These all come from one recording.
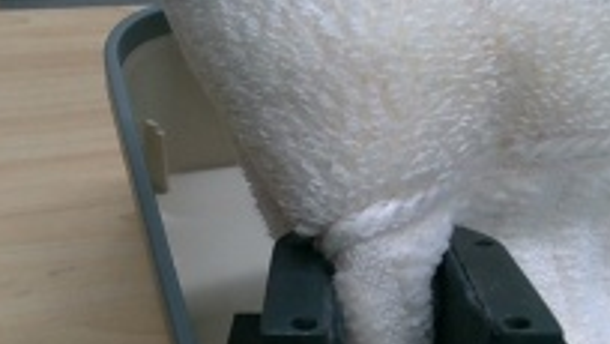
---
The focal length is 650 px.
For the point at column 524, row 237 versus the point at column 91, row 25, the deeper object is the point at column 91, row 25.
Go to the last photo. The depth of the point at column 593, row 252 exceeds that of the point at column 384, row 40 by 2.4 cm.
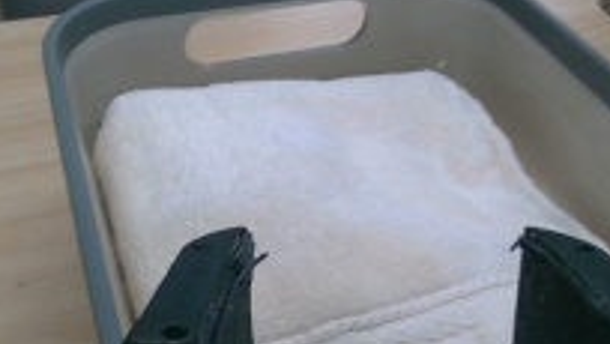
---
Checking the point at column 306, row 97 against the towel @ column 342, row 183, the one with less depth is the towel @ column 342, row 183.
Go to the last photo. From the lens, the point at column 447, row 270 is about 19.6 cm away.
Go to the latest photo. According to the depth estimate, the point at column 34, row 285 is 26.4 cm from the camera.
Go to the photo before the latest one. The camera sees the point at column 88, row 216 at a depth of 30.1 cm.
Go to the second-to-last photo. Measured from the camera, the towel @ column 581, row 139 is 10.8 cm away.
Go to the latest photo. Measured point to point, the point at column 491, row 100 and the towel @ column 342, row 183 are 11.9 cm apart.
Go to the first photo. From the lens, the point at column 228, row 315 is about 26.9 cm away.
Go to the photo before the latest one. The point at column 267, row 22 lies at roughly 8.5 cm from the camera.
